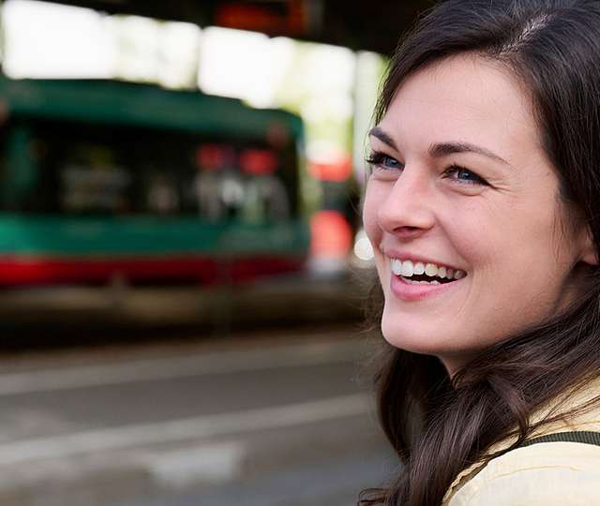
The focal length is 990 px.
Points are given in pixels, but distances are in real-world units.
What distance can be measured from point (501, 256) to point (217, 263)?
13851 mm

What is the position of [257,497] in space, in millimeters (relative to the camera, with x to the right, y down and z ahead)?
(-251, 1437, 5809)

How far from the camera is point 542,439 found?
986 mm

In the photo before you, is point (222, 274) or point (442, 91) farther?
point (222, 274)

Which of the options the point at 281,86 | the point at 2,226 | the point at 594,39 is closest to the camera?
the point at 594,39

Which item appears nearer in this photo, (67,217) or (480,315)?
(480,315)

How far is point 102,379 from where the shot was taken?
9359 millimetres

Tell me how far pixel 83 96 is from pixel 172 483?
8877mm

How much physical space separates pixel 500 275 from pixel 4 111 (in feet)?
41.8

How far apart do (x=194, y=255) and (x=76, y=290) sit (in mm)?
1834

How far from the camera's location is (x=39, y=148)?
13.4 metres

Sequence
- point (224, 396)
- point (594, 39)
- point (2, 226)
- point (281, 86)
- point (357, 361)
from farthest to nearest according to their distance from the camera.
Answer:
1. point (281, 86)
2. point (2, 226)
3. point (224, 396)
4. point (357, 361)
5. point (594, 39)

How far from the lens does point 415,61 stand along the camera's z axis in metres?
1.27

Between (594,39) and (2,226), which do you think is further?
(2,226)

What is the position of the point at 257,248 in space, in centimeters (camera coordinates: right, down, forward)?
(-67, -7, 1553)

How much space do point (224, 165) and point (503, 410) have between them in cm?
1450

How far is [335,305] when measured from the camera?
693 inches

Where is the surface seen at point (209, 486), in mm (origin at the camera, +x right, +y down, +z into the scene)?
(-548, 1417, 5980)

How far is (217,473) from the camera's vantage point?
6.29 meters

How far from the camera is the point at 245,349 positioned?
38.0 feet

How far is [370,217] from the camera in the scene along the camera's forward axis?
4.42 ft

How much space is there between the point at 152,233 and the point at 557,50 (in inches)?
530

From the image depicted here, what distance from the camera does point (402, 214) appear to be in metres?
1.22
